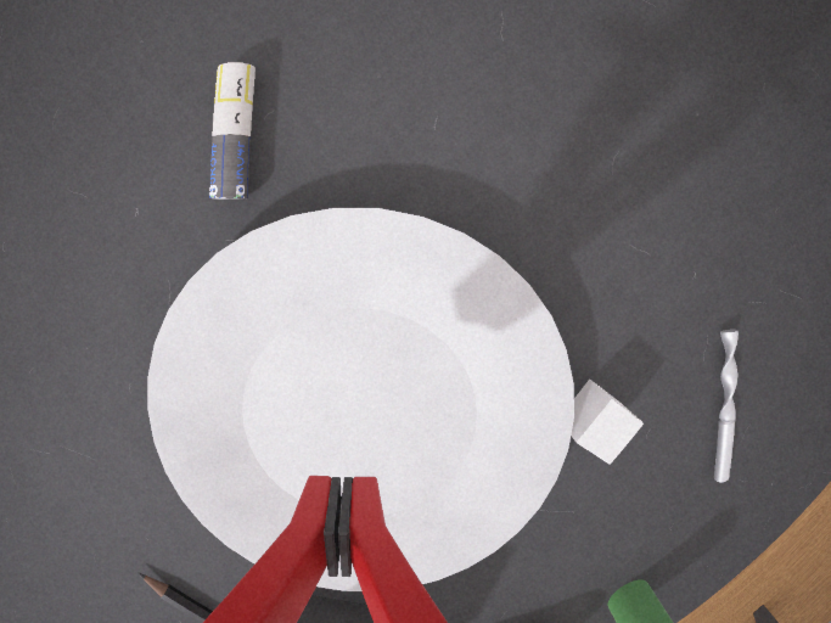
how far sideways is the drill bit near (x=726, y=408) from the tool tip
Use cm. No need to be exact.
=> right: 18 centimeters
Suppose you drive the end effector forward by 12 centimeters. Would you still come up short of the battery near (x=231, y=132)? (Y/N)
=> N
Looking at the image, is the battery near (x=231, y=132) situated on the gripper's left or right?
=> left
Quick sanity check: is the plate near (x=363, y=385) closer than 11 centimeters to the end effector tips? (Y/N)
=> Y
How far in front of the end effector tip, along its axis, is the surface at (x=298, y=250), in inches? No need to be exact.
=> around 2 inches
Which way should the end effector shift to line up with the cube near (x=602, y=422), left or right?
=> right
